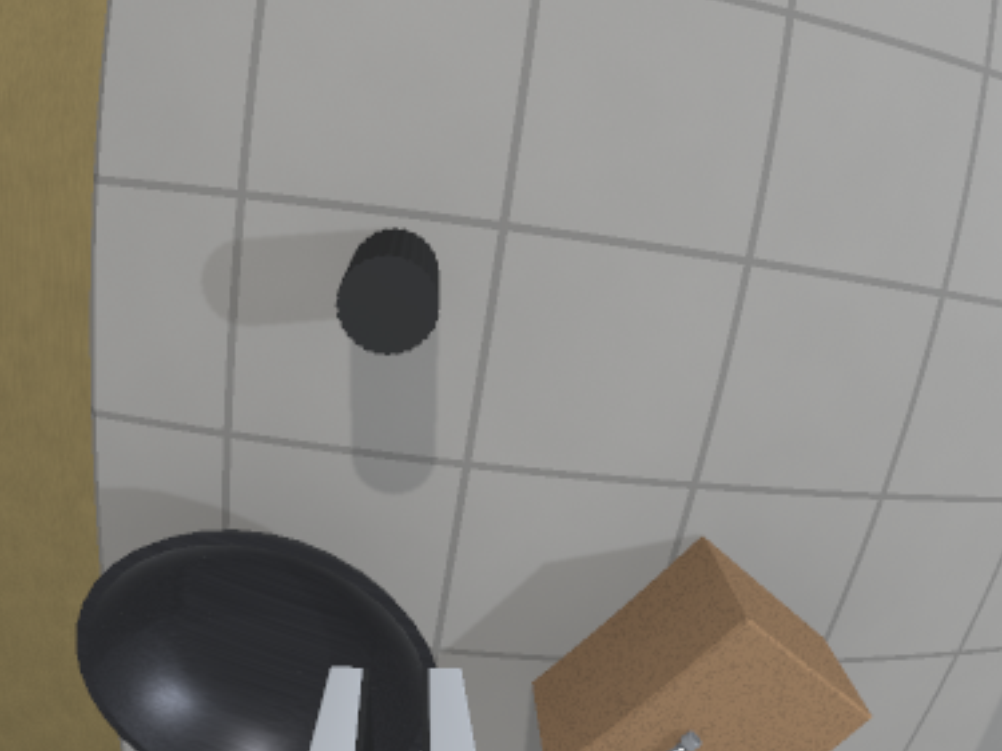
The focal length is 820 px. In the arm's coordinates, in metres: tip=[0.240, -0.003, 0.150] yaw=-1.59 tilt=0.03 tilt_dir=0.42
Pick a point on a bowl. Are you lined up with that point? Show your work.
Bowl: pixel (244, 658)
Going straight down, the gripper lands at: (406, 540)
Error right in the picture ≈ -0.043 m
Error up in the picture ≈ -0.037 m
Picture right, in the arm's axes = (cos(yaw), sin(yaw)) = (cos(-1.59), sin(-1.59)) = (-0.019, -1.000)
Picture up, in the arm's axes = (-sin(yaw), cos(yaw)) = (1.000, -0.019)
Move = error right × picture right + error up × picture up = -0.043 × (-0.019, -1.000) + (-0.037) × (1.000, -0.019) = (-0.036, 0.044) m
Target = tip + move = (0.240, -0.003) + (-0.036, 0.044) = (0.204, 0.041) m
Distance to move = √((-0.036)² + 0.044²) = 0.057 m
Lined up (within 0.02 m)? 0.057 ≥ 0.02, so no
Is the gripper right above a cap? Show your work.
Cap: pixel (391, 292)
Going straight down, the gripper lands at: (406, 540)
Error right in the picture ≈ -0.001 m
Error up in the picture ≈ 0.069 m
Picture right, in the arm's axes = (cos(yaw), sin(yaw)) = (cos(-1.59), sin(-1.59)) = (-0.019, -1.000)
Picture up, in the arm's axes = (-sin(yaw), cos(yaw)) = (1.000, -0.019)
Move = error right × picture right + error up × picture up = -0.001 × (-0.019, -1.000) + 0.069 × (1.000, -0.019) = (0.069, 0.000) m
Target = tip + move = (0.240, -0.003) + (0.069, 0.000) = (0.309, -0.003) m
Distance to move = √(0.069² + 0.000²) = 0.069 m
Lined up (within 0.02 m)? 0.069 ≥ 0.02, so no
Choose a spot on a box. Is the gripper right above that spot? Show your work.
Box: pixel (704, 688)
Going straight down, the gripper lands at: (406, 540)
Error right in the picture ≈ 0.067 m
Error up in the picture ≈ -0.020 m
Picture right, in the arm's axes = (cos(yaw), sin(yaw)) = (cos(-1.59), sin(-1.59)) = (-0.019, -1.000)
Picture up, in the arm's axes = (-sin(yaw), cos(yaw)) = (1.000, -0.019)
Move = error right × picture right + error up × picture up = 0.067 × (-0.019, -1.000) + (-0.020) × (1.000, -0.019) = (-0.021, -0.067) m
Target = tip + move = (0.240, -0.003) + (-0.021, -0.067) = (0.219, -0.070) m
Distance to move = √((-0.021)² + (-0.067)²) = 0.070 m
Lined up (within 0.02 m)? 0.070 ≥ 0.02, so no
